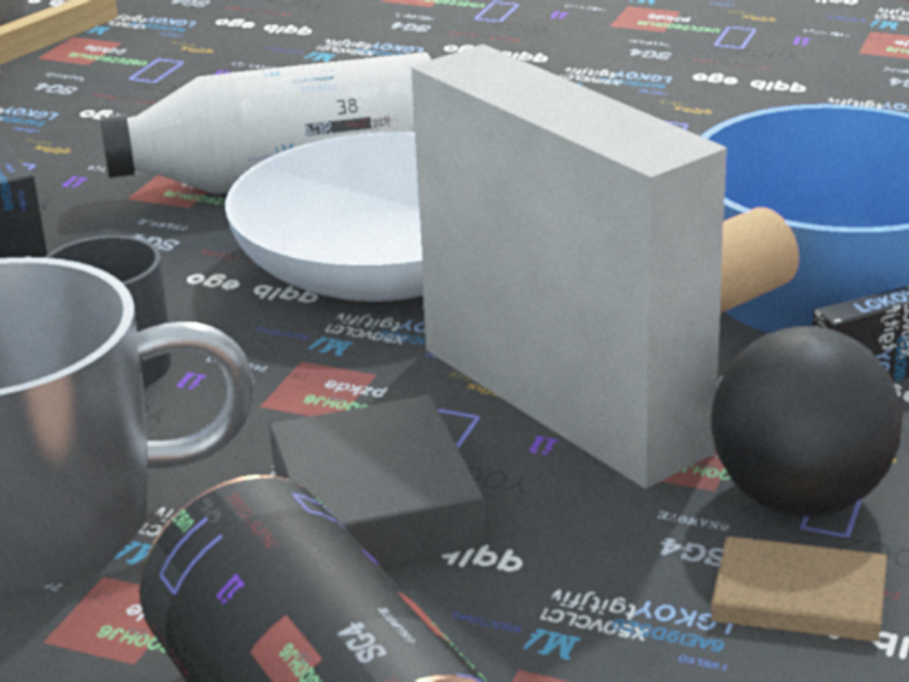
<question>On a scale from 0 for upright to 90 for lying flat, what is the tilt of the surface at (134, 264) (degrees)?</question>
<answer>1</answer>
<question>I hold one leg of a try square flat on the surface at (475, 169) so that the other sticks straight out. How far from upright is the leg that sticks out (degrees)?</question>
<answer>90</answer>
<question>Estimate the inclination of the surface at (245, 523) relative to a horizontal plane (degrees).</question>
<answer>7</answer>
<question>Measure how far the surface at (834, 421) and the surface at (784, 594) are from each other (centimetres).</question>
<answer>6.1</answer>
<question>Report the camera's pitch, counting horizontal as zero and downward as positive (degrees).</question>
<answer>30</answer>
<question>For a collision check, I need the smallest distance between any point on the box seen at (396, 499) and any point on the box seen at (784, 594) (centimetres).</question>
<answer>8.3</answer>
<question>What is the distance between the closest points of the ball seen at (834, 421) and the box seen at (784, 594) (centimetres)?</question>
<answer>1.3</answer>
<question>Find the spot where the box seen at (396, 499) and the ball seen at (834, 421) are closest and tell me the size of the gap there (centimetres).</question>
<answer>8.5</answer>
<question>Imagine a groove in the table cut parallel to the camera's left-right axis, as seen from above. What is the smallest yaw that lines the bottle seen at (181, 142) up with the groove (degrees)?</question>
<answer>12</answer>
